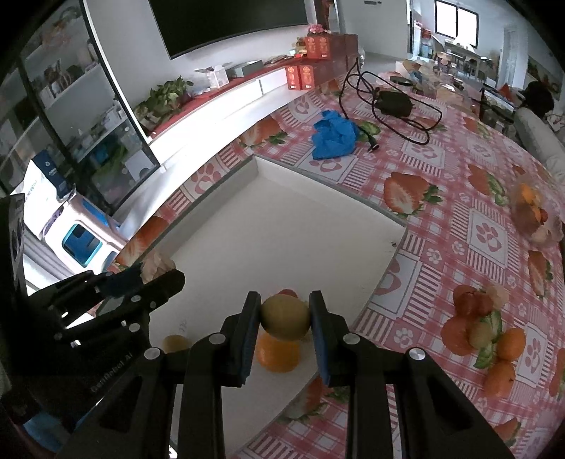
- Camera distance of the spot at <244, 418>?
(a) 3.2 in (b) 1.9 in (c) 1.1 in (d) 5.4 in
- (d) 5.4 in
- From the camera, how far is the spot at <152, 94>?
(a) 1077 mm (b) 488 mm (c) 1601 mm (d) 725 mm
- (a) 1077 mm
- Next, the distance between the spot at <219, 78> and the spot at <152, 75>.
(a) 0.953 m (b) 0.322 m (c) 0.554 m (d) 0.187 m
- (c) 0.554 m
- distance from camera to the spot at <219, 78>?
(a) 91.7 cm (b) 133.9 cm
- (b) 133.9 cm
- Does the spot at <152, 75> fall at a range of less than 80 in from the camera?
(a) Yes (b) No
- (a) Yes
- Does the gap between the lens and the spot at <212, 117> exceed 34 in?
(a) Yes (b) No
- (a) Yes
